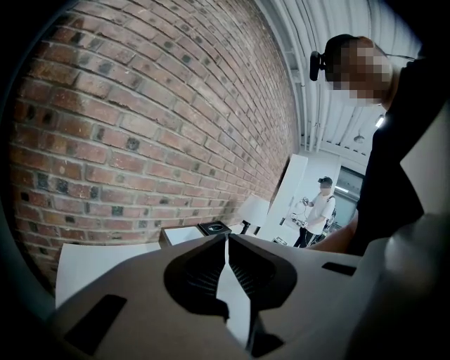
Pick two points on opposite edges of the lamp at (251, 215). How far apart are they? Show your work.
Actual span ≈ 20.0 cm
Edges: (238, 209), (264, 222)
Span in pixels = √((264 − 238)² + (222 − 209)²) = 29 px
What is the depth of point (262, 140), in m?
0.823
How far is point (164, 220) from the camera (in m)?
0.424
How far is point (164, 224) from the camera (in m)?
0.429
